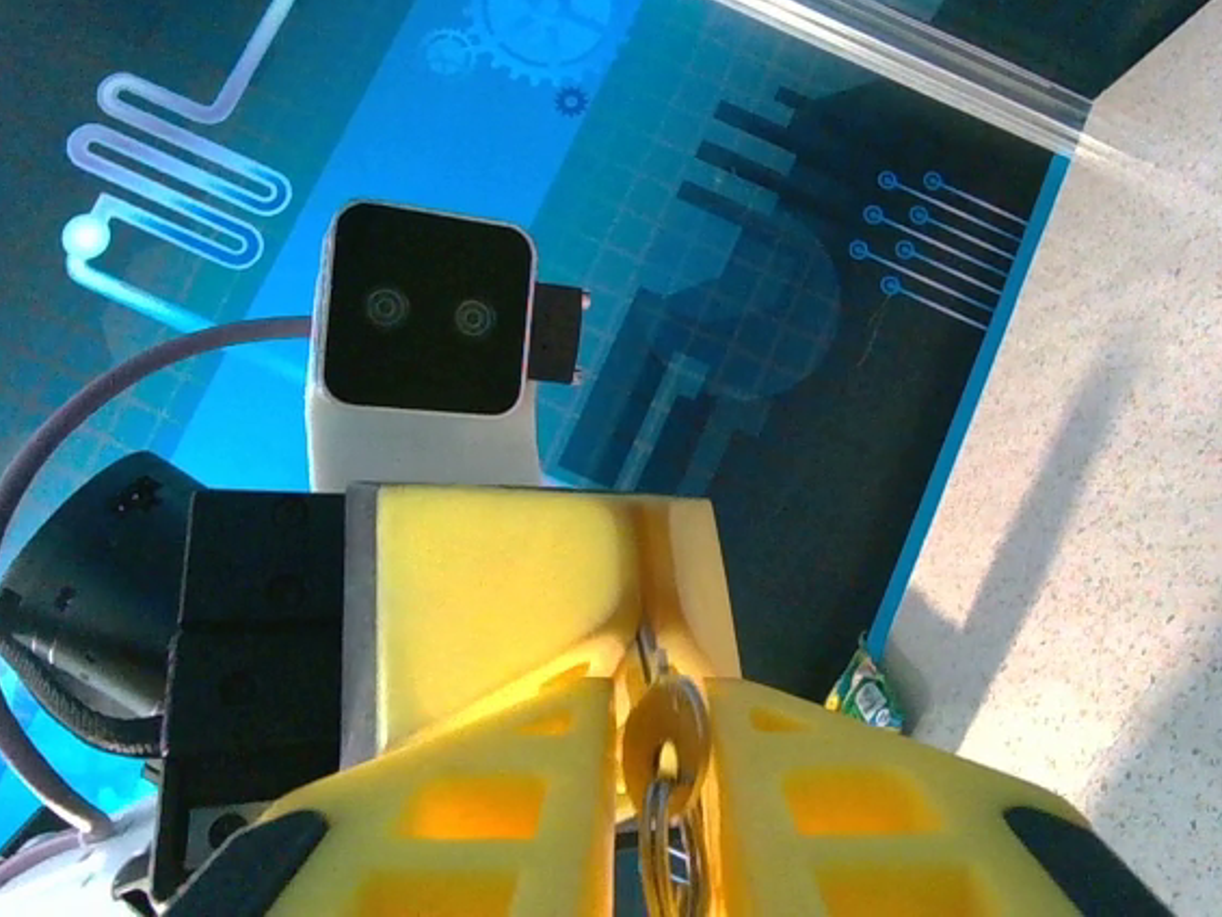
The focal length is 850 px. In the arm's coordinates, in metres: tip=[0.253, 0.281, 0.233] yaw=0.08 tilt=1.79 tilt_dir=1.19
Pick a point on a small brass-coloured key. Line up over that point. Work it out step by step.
Small brass-coloured key: pixel (667, 745)
Where the gripper would land: (658, 721)
Offset right in the picture: about 0.001 m
Offset up in the picture: about -0.010 m
Picture right, in the arm's axes = (cos(yaw), sin(yaw)) = (cos(0.08), sin(0.08)) = (0.997, 0.080)
Picture up, in the arm's axes = (-sin(yaw), cos(yaw)) = (-0.080, 0.997)
Move = offset right * picture right + offset up * picture up = 0.001 * (0.997, 0.080) + (-0.010) * (-0.080, 0.997) = (0.002, -0.010) m
Target = tip + move = (0.253, 0.281) + (0.002, -0.010) = (0.255, 0.271) m
Length of the move = sqrt(0.002^2 + (-0.010)^2) = 0.010 m
Lined up already (within 0.02 m)? 0.010 < 0.02, so yes
